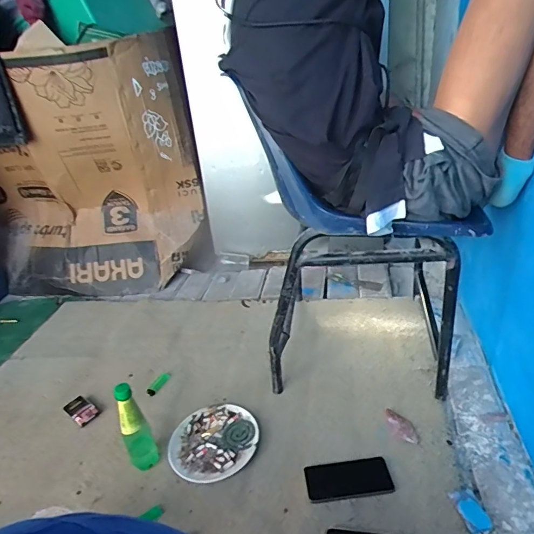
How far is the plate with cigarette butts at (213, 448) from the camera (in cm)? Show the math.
Edge pixels: (168, 443), (258, 443)
Physical size parallel to the image plane ≈ 20.4 cm
Size in the image = 258 - 168 = 90 px
Focal length ≈ 420 px
Depth = focal length · physical size / size in the image = 420 · 20.4 / 90 = 95.2 cm
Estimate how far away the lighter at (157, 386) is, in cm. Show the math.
Edge pixels: (168, 372), (148, 394)
Physical size parallel to the image plane ≈ 8.1 cm
Size in the image = √((168 - 148)² + (394 - 372)²) = 30 px
Depth = focal length · physical size / size in the image = 420 · 8.1 / 30 = 113.4 cm
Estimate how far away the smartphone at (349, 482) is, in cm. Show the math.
Edge pixels: (306, 485), (390, 473)
Physical size parallel to the image plane ≈ 16.6 cm
Size in the image = √((390 - 306)² + (485 - 473)²) = 85 px
Depth = focal length · physical size / size in the image = 420 · 16.6 / 85 = 82.0 cm
